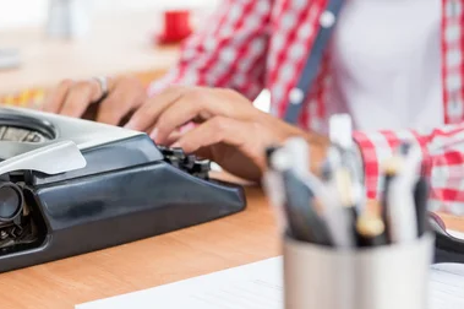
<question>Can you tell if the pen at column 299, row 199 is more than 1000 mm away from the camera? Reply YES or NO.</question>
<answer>NO</answer>
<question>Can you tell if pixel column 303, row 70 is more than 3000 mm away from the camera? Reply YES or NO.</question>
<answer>NO</answer>
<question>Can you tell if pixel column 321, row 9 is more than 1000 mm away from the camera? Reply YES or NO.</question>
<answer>YES</answer>
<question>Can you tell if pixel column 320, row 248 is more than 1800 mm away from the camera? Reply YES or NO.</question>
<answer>NO</answer>
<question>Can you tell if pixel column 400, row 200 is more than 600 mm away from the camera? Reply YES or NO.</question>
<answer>YES</answer>
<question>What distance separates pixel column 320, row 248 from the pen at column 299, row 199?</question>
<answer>roughly 25 mm</answer>
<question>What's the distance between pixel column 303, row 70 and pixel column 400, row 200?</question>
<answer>roughly 982 mm</answer>
